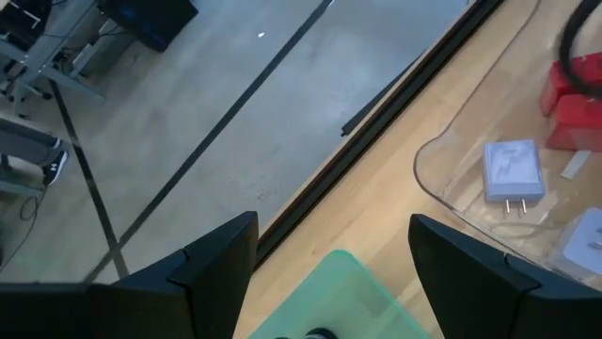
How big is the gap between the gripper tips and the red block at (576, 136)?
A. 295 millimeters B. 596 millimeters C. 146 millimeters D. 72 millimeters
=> A
